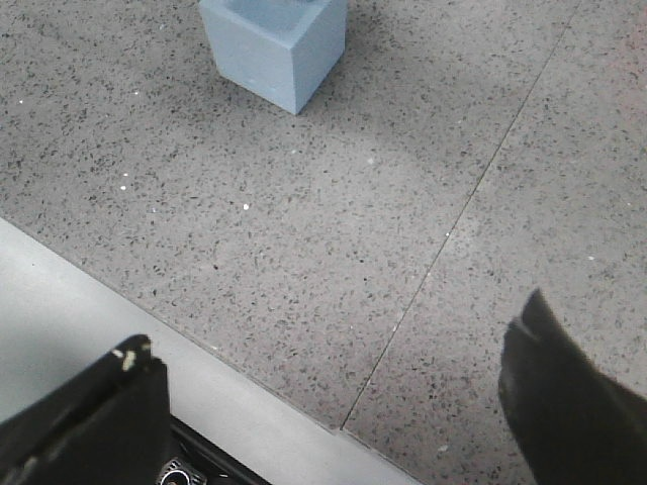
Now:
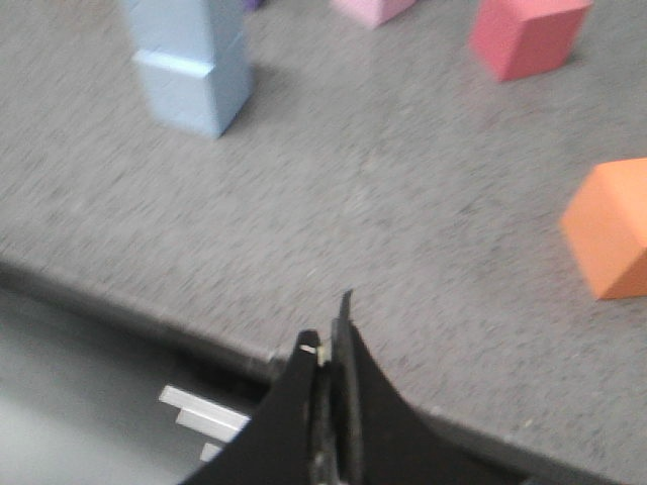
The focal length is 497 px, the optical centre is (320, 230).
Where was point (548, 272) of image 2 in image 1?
out of view
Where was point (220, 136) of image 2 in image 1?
[299, 113]
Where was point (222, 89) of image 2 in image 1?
[310, 56]
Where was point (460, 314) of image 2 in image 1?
hidden
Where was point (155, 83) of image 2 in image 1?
[224, 39]
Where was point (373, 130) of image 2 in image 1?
[496, 130]
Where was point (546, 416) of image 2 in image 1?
out of view
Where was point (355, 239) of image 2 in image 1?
[453, 292]
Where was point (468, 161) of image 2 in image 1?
[618, 195]
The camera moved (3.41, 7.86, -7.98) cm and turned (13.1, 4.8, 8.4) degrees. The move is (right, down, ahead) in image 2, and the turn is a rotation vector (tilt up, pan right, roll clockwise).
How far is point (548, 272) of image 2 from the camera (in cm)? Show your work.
In image 1: out of view, so can't triangulate
Estimated depth ≈ 32.7 cm
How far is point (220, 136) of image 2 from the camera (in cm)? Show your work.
In image 1: (299, 113)
Lens distortion: small
Corrected for the turn = (299, 113) rotated by (-13.1, -4.8, -8.4) degrees = (250, 235)
Parallax in y = 235 - 136 = 99 px
Pixels from centre = 235 - 230 = 5 px
Depth = (focal length × move down - pixels from centre × move ahead) / parallax = (497 × 7.86 - 5 × (-7.98)) / 99 = (3906.42 - (-39.9)) / 99 = 3946.32 / 99 = 39.9 cm
